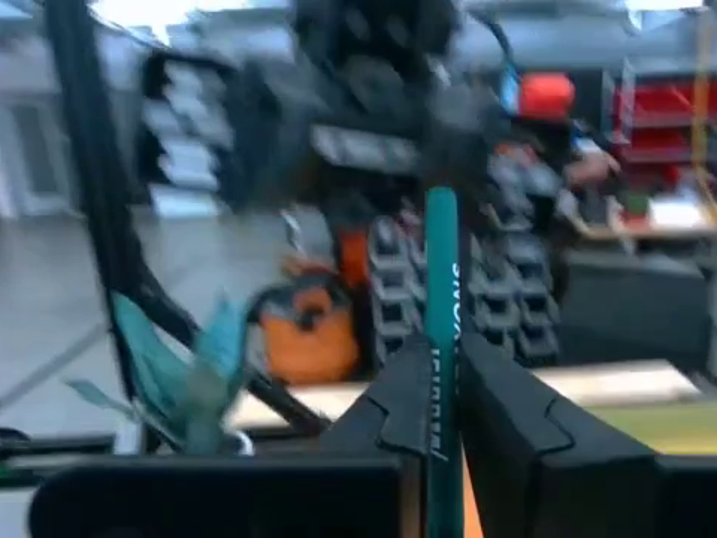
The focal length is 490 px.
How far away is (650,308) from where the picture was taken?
71.56 inches

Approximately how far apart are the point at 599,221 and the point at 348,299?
124.6cm

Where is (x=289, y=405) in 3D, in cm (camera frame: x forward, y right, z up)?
(56.4, -7.9, -15.8)

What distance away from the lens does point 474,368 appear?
0.085m

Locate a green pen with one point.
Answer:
(439, 375)

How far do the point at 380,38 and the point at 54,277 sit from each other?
4919mm

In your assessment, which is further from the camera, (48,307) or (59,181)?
(59,181)

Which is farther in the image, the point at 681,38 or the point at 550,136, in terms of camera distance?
the point at 681,38

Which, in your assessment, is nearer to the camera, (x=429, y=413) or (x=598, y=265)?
(x=429, y=413)

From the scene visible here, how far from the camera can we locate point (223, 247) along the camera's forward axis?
4.933m

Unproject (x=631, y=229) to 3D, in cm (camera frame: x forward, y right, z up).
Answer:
(210.5, 124.0, 18.0)

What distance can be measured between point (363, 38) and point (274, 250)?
4.618 meters

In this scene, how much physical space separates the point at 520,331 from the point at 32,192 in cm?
480.1

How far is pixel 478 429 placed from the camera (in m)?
0.080

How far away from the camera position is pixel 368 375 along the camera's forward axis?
2.369 metres

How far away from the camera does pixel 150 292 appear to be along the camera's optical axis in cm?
52.8

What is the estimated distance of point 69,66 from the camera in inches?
18.23

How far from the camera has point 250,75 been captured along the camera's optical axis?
0.600 feet
